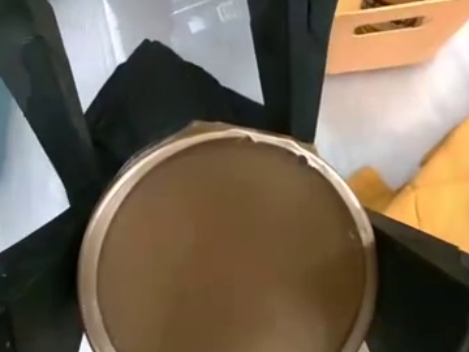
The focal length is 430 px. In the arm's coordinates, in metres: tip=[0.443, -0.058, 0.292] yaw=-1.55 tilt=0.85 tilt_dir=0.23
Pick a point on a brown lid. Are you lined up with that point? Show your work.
Brown lid: pixel (226, 261)
Spot straight below the gripper: (217, 217)
Error right in the image ≈ 0.004 m
Error up in the image ≈ -0.014 m
Image right, in the arm's axes = (cos(yaw), sin(yaw)) = (cos(-1.55), sin(-1.55)) = (0.021, -1.000)
Image up, in the arm's axes = (-sin(yaw), cos(yaw)) = (1.000, 0.021)
Move = error right × image right + error up × image up = 0.004 × (0.021, -1.000) + (-0.014) × (1.000, 0.021) = (-0.014, -0.004) m
Target = tip + move = (0.443, -0.058) + (-0.014, -0.004) = (0.429, -0.062) m
Length of the move = √((-0.014)² + (-0.004)²) = 0.015 m
Lined up (within 0.02 m)? 0.015 < 0.02, so yes
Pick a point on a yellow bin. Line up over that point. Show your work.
Yellow bin: pixel (407, 20)
Spot straight below the gripper: (217, 217)
Error right in the image ≈ 0.141 m
Error up in the image ≈ 0.220 m
Image right, in the arm's axes = (cos(yaw), sin(yaw)) = (cos(-1.55), sin(-1.55)) = (0.021, -1.000)
Image up, in the arm's axes = (-sin(yaw), cos(yaw)) = (1.000, 0.021)
Move = error right × image right + error up × image up = 0.141 × (0.021, -1.000) + 0.220 × (1.000, 0.021) = (0.223, -0.136) m
Target = tip + move = (0.443, -0.058) + (0.223, -0.136) = (0.666, -0.194) m
Length of the move = √(0.223² + (-0.136)²) = 0.261 m
Lined up already (within 0.02 m)? 0.261 ≥ 0.02, so no
